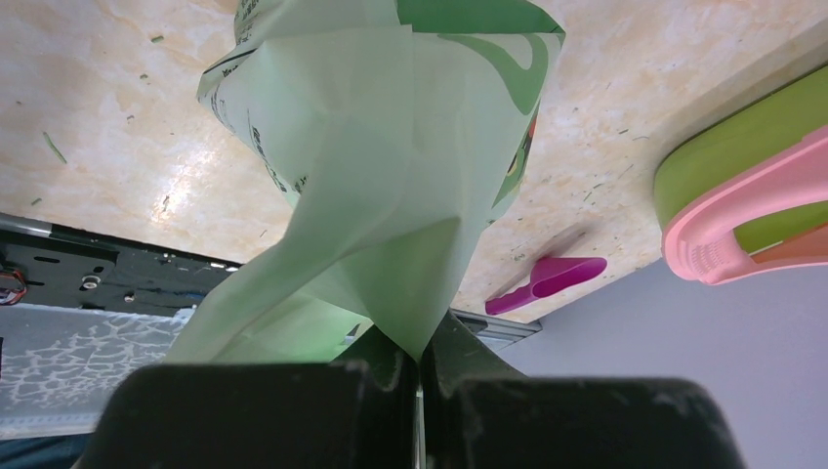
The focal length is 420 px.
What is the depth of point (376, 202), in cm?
8.4
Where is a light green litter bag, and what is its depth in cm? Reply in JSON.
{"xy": [381, 107], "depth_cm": 8.4}
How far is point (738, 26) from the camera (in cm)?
32.7
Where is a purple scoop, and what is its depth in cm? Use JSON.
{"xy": [558, 273], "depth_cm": 56.9}
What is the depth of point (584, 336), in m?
0.893
